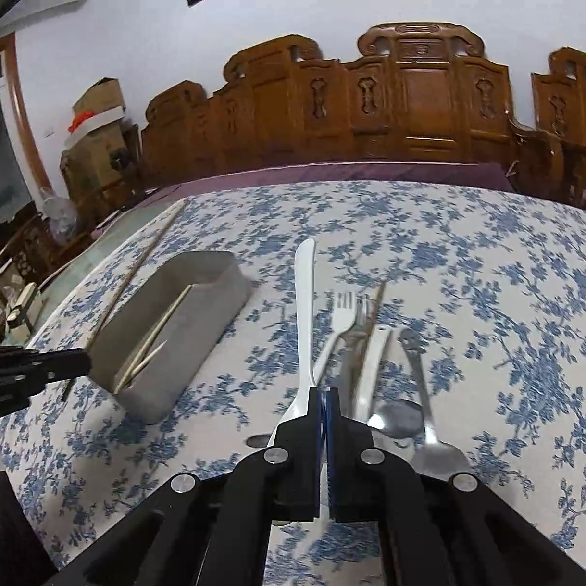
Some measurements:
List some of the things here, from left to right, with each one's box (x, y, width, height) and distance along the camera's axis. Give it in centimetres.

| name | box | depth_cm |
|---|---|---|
| gray rectangular box | [89, 251, 163, 173] | 29.6 |
| purple seat cushion | [139, 161, 374, 45] | 82.1 |
| carved wooden sofa | [142, 23, 432, 178] | 86.0 |
| metal spoon | [245, 432, 27, 17] | 21.7 |
| white plastic knife | [267, 238, 49, 209] | 16.8 |
| white plastic fork | [313, 291, 44, 93] | 30.5 |
| metal fork | [336, 295, 34, 123] | 23.8 |
| wooden chopstick | [350, 281, 37, 108] | 24.7 |
| metal spoon | [367, 399, 57, 40] | 21.2 |
| metal spoon | [399, 328, 71, 153] | 18.3 |

